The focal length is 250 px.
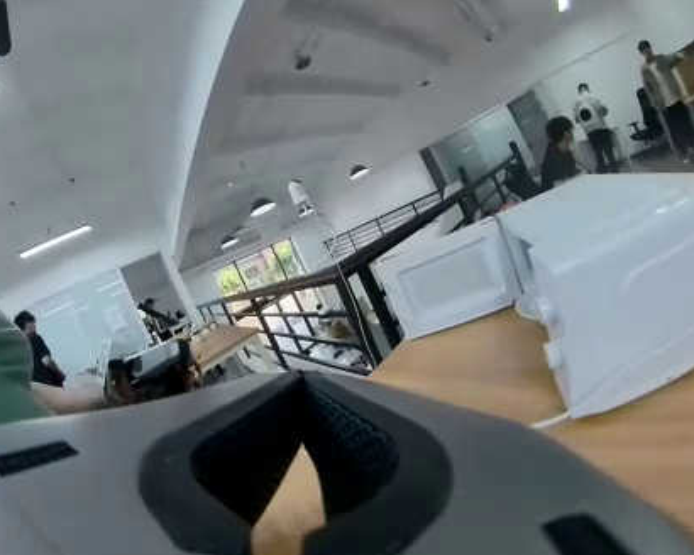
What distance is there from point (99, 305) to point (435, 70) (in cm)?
822.5

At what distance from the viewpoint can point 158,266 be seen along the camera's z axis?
13.697 feet

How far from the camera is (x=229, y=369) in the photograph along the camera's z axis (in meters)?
3.388

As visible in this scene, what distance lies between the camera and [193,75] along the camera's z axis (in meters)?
1.119

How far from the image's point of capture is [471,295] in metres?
0.694

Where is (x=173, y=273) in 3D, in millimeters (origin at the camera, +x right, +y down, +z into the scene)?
(-3353, -28, 4300)

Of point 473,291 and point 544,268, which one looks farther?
point 473,291

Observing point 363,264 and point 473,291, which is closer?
point 473,291

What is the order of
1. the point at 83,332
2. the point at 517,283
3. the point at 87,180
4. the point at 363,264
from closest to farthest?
the point at 517,283
the point at 363,264
the point at 87,180
the point at 83,332

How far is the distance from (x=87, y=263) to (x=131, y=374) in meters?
5.301

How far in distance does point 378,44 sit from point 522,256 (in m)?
4.242

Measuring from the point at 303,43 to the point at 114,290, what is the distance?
507.7 cm

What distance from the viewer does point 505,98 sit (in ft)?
13.555

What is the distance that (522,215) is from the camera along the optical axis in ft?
1.753

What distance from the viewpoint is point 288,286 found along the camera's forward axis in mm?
1465

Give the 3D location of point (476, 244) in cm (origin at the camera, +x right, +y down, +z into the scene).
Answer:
(34.2, -8.1, 65.0)

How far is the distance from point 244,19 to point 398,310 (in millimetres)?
1284

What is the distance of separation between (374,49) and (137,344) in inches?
255.74

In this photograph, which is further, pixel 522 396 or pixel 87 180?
pixel 87 180

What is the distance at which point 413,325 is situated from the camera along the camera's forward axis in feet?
2.469

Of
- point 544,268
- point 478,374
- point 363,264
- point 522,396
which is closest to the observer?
point 544,268

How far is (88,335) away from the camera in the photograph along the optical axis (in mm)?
3172

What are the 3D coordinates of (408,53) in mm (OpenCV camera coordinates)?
(1220, -3843, 3527)
